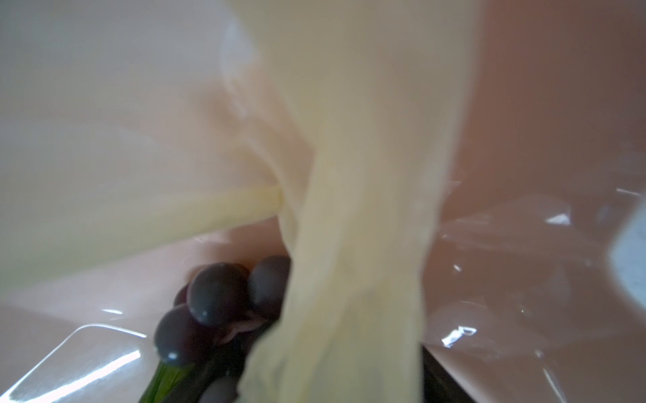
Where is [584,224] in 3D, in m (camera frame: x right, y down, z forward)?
(0.084, 0.003, 0.070)

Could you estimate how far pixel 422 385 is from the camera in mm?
68

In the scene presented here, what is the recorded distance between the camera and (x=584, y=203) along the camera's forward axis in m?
0.068

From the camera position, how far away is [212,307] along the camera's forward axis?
8.0cm

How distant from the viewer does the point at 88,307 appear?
0.102 meters

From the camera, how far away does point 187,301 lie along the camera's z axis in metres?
0.083

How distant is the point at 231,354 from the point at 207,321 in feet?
0.048

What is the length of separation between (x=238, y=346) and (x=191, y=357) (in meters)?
0.016

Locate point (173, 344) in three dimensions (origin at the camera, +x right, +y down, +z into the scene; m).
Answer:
(-0.048, 0.041, 0.075)

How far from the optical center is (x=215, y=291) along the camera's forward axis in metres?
0.082

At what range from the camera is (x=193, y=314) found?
0.262 ft

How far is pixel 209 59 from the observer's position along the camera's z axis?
2.50 inches

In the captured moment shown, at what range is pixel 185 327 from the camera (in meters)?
0.078

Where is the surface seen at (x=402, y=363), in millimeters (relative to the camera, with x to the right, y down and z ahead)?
(30, 49, 79)
